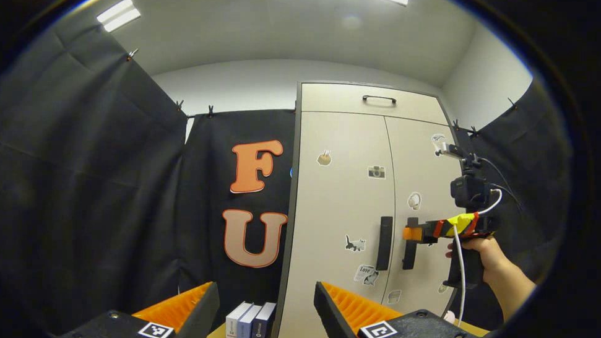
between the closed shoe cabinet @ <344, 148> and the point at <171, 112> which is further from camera The point at <171, 112>
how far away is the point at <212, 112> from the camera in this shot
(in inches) 47.0 in
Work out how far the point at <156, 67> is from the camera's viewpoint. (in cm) 184.7 cm
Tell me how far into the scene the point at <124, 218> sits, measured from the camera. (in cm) 53.7 cm
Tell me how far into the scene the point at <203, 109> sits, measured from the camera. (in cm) 125.3 cm
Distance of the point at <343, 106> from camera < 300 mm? No
